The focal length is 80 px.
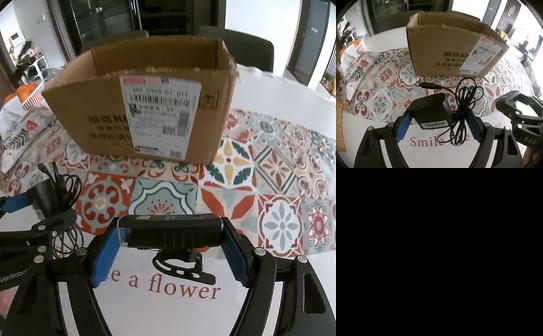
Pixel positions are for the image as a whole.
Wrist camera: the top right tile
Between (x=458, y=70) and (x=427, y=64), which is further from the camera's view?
(x=458, y=70)

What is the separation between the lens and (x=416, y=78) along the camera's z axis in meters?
0.228

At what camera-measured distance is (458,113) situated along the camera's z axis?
0.104 m

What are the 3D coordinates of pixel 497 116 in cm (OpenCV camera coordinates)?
(19.1, 9.3, 19.5)

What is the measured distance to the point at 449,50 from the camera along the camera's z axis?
0.144 m

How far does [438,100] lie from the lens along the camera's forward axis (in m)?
0.095

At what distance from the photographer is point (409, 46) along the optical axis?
0.129m

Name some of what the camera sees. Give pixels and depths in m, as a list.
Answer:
- black adapter (431, 113): 0.094 m

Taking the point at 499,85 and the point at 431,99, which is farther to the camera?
the point at 499,85

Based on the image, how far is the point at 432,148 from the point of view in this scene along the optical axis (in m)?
0.150

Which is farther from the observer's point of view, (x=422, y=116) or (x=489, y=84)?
(x=489, y=84)

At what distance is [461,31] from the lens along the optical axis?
0.104 m

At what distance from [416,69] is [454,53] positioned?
0.102m

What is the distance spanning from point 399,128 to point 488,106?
0.795ft

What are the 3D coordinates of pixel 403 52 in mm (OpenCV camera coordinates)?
(-138, -142, 276)

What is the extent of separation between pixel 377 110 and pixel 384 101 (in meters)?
0.039

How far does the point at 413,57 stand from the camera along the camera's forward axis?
0.155 meters

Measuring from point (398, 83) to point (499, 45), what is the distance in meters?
0.285
